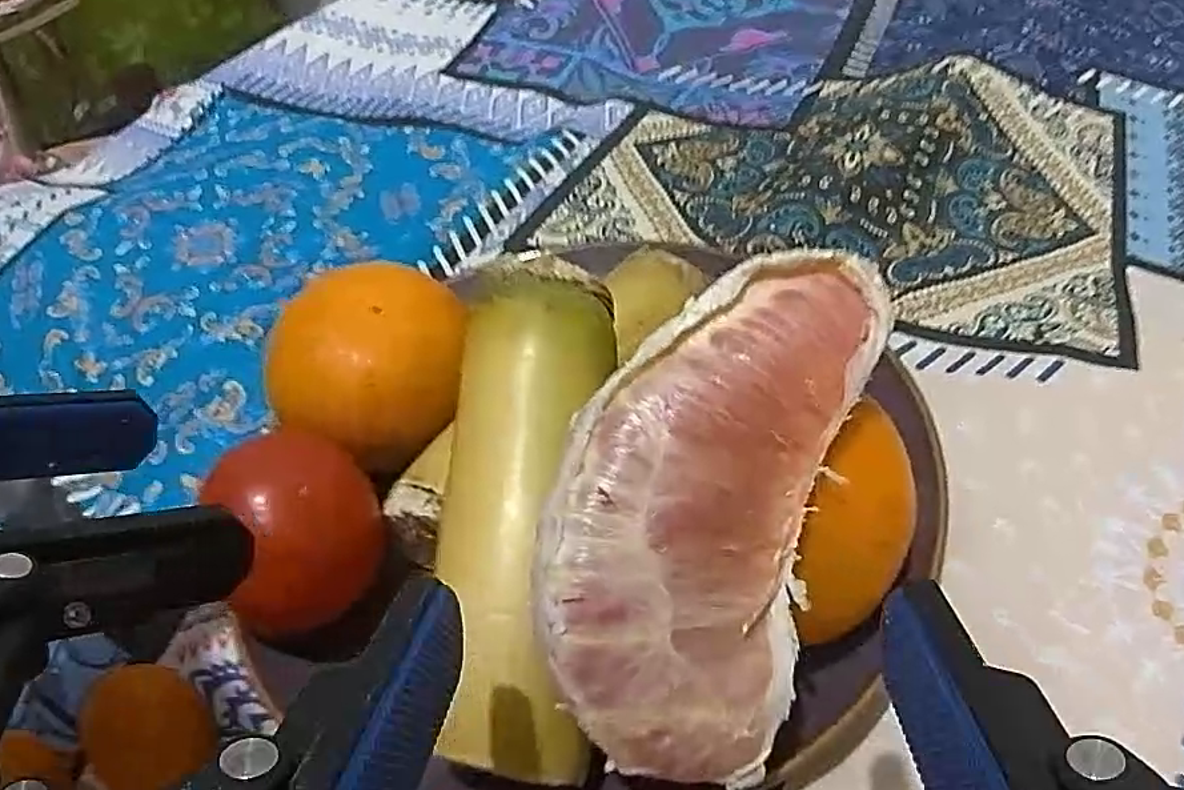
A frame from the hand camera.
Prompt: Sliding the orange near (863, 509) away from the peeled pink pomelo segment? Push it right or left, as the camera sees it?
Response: right

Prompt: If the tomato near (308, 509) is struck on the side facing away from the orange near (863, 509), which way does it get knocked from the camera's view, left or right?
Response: right

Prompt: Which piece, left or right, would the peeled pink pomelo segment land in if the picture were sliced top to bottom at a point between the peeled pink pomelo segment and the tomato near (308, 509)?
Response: right

